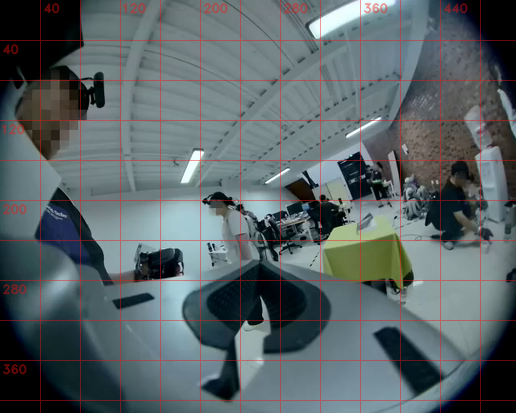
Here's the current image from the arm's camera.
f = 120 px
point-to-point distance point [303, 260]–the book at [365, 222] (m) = 1.94
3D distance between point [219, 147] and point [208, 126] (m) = 0.58
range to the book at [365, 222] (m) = 0.89
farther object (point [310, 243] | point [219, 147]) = point [310, 243]
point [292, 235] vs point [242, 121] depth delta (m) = 1.53
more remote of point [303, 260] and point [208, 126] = point [303, 260]
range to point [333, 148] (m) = 3.93
